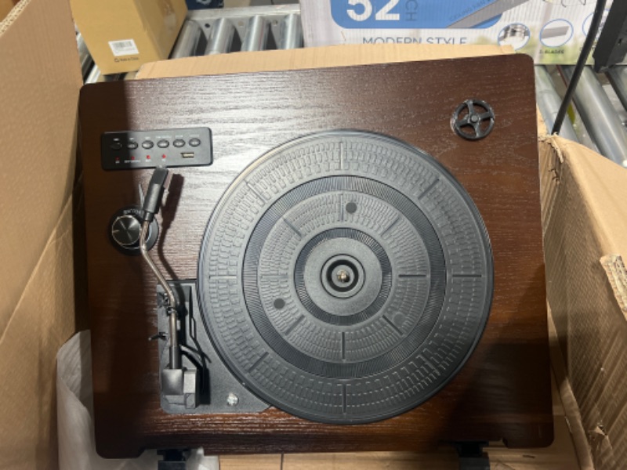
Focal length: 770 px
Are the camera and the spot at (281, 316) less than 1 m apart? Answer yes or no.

Yes

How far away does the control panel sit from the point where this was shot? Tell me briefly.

Roughly 0.595 m from the viewpoint.

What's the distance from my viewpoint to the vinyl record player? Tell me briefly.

Close to 0.572 m.

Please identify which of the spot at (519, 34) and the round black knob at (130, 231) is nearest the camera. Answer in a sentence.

The round black knob at (130, 231) is in front.

